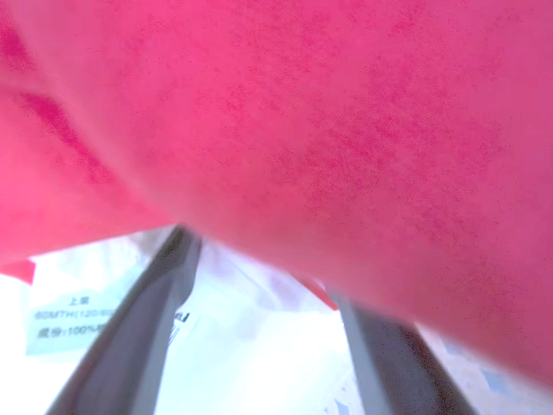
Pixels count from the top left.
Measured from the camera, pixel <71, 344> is 121 millimeters away.
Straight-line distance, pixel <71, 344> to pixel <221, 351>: 68 millimeters.
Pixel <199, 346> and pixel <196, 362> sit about 10 millimeters from each other.
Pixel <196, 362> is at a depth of 141 millimeters.
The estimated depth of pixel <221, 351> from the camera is 143 millimeters.
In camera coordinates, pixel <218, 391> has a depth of 148 millimeters.
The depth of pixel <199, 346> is 140 millimeters.
